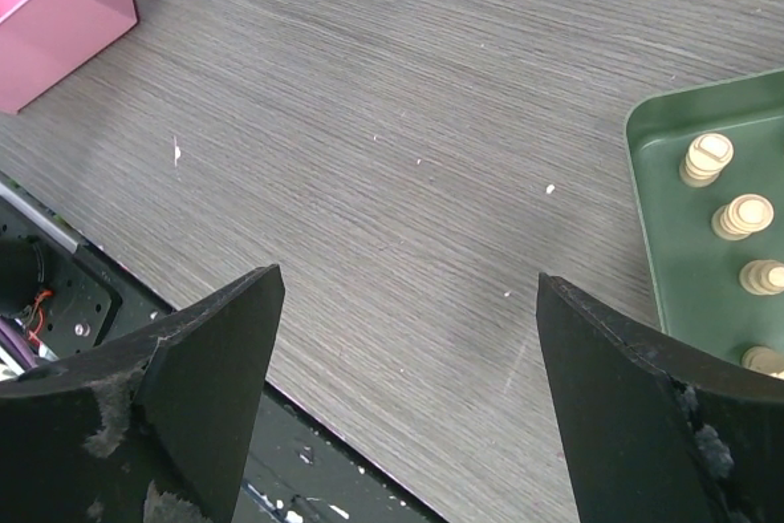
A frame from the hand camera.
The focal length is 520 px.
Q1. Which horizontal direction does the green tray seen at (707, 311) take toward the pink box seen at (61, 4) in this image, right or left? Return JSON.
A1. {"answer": "left"}

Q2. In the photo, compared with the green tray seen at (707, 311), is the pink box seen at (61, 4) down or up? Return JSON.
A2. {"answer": "up"}

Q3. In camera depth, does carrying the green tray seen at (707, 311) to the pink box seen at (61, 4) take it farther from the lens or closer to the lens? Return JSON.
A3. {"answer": "farther"}

